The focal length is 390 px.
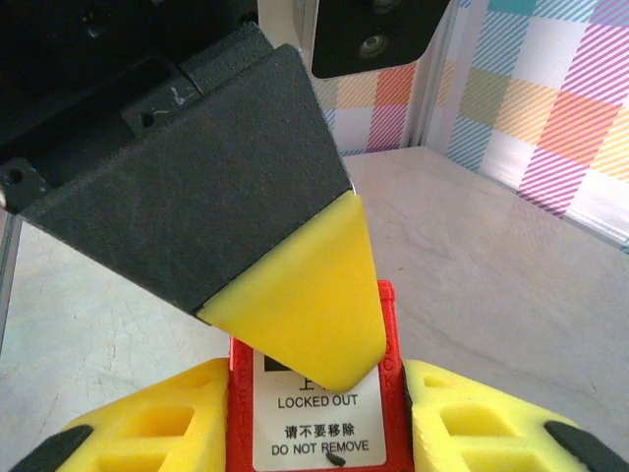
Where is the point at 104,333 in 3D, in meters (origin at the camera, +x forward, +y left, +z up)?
(0.344, 0.184, -0.087)

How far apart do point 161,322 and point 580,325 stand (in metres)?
0.420

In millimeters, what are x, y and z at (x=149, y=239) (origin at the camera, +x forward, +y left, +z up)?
(62, 26, 0)

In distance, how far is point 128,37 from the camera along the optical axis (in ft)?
0.237

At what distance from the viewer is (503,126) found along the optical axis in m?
0.660

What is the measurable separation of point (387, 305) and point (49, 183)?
73 mm

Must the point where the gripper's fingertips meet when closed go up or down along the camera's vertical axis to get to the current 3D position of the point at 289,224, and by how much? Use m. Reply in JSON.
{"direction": "up", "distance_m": 0.037}

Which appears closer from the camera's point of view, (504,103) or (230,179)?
(230,179)

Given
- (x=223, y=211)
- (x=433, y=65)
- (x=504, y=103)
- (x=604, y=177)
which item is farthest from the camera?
(x=433, y=65)

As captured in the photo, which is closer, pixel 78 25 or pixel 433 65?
pixel 78 25

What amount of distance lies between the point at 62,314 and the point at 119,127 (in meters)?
0.357

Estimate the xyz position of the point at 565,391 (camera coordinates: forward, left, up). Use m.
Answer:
(0.327, -0.218, -0.132)

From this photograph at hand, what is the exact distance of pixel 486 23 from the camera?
0.651 metres

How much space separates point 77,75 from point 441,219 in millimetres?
538

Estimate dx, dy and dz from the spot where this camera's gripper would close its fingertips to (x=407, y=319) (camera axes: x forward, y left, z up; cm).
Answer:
(29.3, -9.6, -4.7)

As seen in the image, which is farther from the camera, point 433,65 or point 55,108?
point 433,65

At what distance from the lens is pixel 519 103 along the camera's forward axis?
628mm

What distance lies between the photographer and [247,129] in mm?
68

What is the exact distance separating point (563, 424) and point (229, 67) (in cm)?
8.7

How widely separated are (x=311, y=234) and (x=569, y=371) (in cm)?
38.5

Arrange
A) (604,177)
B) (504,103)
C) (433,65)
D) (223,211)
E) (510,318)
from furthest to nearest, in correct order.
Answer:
(433,65), (504,103), (604,177), (510,318), (223,211)

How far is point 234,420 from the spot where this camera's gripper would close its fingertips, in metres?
0.023

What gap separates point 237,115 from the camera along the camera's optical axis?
0.068 m

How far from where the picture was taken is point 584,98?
543 millimetres

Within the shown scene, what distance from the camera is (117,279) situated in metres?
0.404

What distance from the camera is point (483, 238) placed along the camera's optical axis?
1.707ft

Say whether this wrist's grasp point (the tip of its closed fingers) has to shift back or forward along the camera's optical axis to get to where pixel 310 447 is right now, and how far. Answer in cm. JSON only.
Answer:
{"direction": "back", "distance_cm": 1.7}
